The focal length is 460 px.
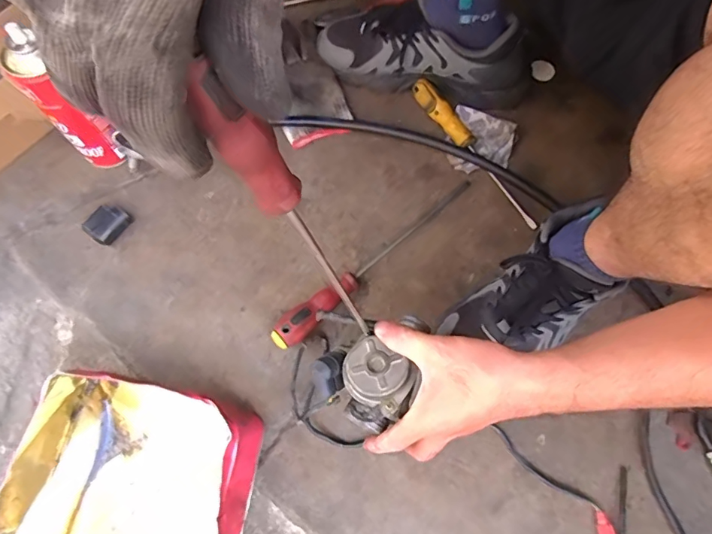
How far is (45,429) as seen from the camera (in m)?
0.479

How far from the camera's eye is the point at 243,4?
0.139 m

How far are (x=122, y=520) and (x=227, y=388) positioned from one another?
16.6cm

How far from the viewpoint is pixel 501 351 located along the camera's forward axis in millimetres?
339

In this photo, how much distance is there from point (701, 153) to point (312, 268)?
40.7 cm

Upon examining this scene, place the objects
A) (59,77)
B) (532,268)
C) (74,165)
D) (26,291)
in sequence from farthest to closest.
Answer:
(74,165)
(26,291)
(532,268)
(59,77)

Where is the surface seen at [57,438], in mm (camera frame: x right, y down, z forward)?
(-313, 179, 495)

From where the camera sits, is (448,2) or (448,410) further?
(448,2)

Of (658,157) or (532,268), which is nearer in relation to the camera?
(658,157)

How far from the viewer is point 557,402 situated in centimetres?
31.7

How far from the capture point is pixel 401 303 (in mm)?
540

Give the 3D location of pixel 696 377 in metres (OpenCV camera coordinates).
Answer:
(0.211, 0.068, 0.283)

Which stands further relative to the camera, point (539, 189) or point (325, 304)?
point (539, 189)

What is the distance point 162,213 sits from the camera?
1.851 ft

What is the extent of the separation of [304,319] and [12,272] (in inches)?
14.50

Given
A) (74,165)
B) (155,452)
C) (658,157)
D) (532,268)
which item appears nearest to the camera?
(658,157)

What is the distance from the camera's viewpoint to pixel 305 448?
484mm

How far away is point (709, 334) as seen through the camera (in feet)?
0.941

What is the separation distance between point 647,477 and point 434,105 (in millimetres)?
495

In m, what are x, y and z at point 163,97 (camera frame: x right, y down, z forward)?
(-0.055, -0.048, 0.134)

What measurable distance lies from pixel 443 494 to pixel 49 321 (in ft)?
1.578

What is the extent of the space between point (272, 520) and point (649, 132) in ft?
1.521

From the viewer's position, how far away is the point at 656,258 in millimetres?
270
